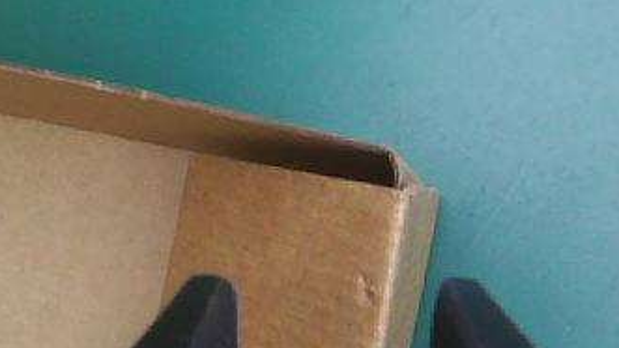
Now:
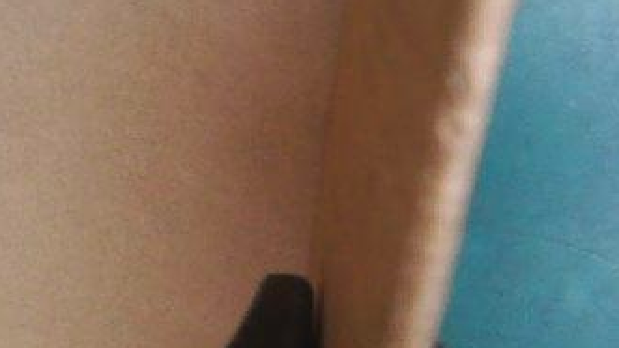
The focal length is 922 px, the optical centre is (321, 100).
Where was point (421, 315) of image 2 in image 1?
moved
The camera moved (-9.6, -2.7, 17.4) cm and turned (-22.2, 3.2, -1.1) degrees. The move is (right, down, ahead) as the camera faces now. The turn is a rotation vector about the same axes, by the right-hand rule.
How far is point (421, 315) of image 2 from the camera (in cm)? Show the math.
In image 1: it moved, so can't triangulate
Depth ~ 7.9 cm
